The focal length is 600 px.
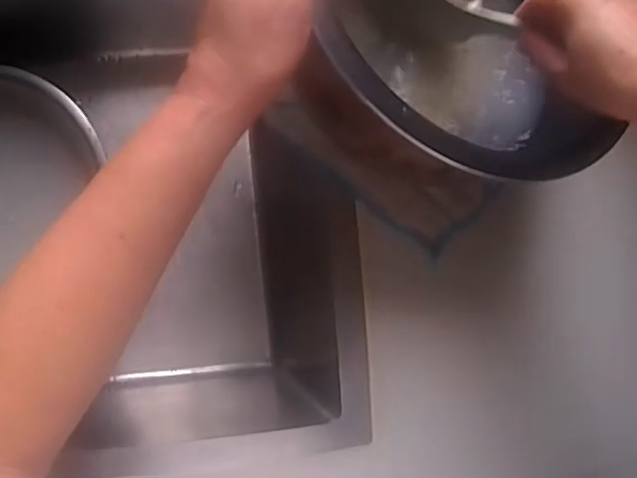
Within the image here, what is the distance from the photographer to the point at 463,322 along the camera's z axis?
1.469ft

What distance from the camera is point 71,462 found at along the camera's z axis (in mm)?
364

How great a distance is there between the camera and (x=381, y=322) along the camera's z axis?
0.438m

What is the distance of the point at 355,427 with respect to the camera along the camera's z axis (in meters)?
0.432

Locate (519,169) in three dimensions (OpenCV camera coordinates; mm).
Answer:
(103, -36, 292)

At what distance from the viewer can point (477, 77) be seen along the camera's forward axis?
1.347ft

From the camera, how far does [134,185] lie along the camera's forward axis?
253 mm

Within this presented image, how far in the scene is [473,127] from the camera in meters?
0.414

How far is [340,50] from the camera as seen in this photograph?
0.890 ft

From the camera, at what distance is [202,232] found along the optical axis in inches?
23.24
